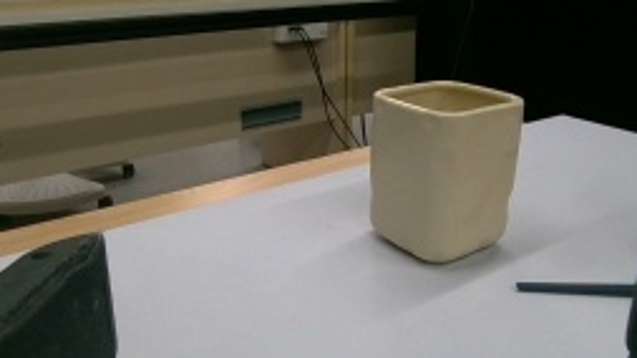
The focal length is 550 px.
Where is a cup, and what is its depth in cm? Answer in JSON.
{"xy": [446, 124], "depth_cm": 32.7}
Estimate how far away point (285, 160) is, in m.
2.165
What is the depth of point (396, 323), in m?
0.318
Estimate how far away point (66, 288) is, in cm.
7.7
